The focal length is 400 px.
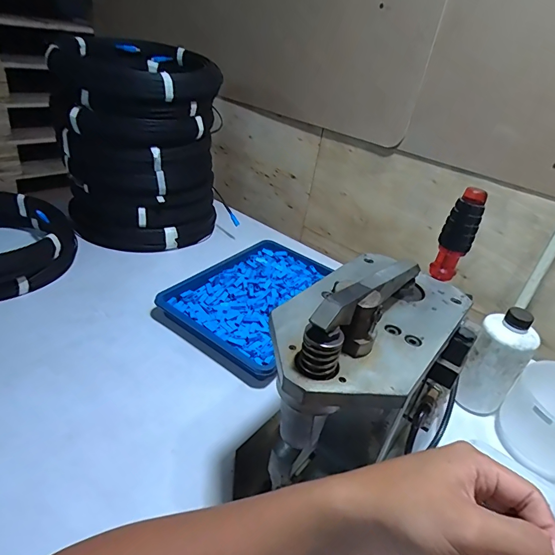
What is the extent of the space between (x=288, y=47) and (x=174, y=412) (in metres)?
0.85

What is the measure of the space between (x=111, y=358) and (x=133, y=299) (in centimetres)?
15.3

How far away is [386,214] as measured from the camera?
3.012ft

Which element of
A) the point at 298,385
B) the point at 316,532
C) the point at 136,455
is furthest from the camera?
the point at 136,455

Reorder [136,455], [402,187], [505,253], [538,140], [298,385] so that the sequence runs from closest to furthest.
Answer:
1. [298,385]
2. [136,455]
3. [538,140]
4. [505,253]
5. [402,187]

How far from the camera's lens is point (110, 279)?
0.74 meters

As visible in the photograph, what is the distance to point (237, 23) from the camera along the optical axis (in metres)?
0.96

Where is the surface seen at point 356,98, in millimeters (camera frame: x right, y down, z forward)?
(175, -396, 872)

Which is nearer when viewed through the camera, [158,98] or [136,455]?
[136,455]

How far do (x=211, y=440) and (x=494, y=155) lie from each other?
27.57 inches

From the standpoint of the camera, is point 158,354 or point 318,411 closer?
point 318,411

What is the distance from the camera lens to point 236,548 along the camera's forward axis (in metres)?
0.26

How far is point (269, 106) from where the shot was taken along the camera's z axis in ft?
3.33

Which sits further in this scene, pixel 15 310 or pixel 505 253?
pixel 505 253

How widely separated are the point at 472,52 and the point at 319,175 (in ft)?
1.31

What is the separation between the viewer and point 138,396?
523 millimetres

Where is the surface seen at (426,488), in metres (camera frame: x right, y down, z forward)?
(0.088, 0.124, 0.232)

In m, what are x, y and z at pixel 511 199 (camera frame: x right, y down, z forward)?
(0.443, -0.148, 0.746)

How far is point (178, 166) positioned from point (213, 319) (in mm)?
315

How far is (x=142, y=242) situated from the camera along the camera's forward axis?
0.81 m

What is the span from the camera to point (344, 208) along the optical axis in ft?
3.20

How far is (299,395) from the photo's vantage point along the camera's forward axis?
0.959 ft

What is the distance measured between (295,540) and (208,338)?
0.39 metres
